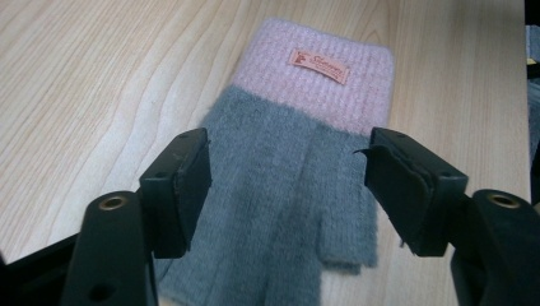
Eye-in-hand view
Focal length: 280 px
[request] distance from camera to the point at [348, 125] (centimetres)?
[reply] Estimated at 14.1 cm.
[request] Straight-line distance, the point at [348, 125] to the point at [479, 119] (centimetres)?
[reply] My estimate is 11.3 cm.
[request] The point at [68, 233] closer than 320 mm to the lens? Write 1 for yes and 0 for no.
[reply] 1
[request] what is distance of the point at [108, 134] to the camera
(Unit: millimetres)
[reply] Somewhere near 156 mm.
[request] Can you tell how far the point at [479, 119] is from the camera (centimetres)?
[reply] That's 18.7 cm.
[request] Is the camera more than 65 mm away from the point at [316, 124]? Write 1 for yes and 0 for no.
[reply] 1
